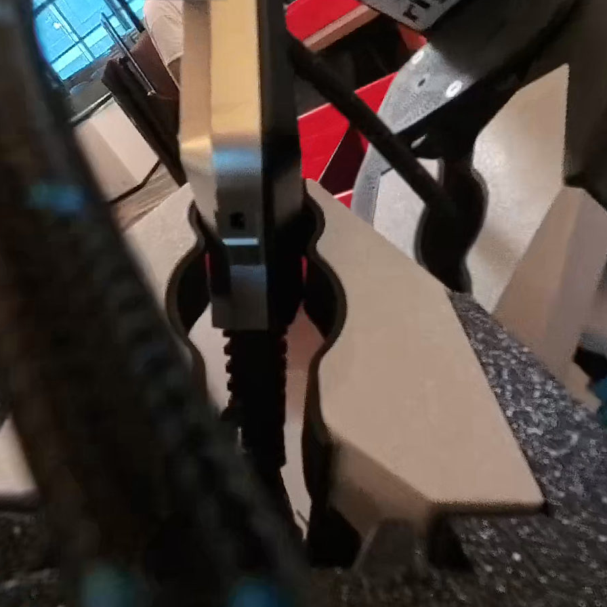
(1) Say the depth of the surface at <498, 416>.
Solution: Approx. 7.8 cm.
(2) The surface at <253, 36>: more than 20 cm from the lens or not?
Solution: No.
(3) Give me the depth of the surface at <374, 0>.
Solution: Approx. 18.0 cm.
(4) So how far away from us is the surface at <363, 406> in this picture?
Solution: Approx. 7.8 cm.
